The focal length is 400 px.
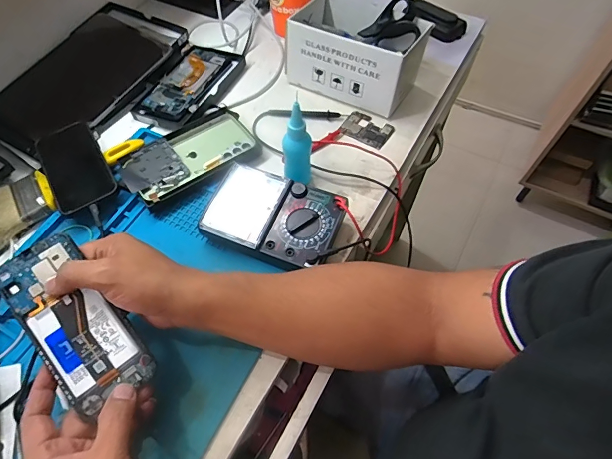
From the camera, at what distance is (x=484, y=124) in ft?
5.32

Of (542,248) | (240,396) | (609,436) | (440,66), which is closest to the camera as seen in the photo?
(609,436)

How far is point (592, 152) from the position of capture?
122.9 centimetres

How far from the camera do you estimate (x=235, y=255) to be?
461 mm

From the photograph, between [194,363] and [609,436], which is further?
[194,363]

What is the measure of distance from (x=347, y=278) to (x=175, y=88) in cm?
42.2

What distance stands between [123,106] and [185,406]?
1.545ft

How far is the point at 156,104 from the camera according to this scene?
585 millimetres

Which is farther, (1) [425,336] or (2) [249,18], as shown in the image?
(2) [249,18]

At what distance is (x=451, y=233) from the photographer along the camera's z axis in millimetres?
1304

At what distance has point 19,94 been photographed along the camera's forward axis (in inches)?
23.58

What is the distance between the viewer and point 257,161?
0.55 meters

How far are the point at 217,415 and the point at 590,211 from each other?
1390 millimetres

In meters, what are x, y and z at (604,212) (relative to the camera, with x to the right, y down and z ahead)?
(0.896, -0.052, 1.272)

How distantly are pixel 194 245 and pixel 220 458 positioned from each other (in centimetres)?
23.0

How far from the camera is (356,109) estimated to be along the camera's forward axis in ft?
1.97

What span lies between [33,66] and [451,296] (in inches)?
28.65

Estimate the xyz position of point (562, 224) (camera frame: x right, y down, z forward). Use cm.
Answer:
(83.6, -1.6, 137.2)

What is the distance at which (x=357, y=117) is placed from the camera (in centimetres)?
58.9

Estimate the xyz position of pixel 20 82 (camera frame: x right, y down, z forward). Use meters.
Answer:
(-0.467, -0.241, 0.618)

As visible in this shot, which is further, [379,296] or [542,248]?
[542,248]

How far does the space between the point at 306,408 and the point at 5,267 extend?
314mm

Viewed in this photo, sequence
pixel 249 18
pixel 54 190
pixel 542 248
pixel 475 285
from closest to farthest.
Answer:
pixel 475 285 → pixel 54 190 → pixel 249 18 → pixel 542 248
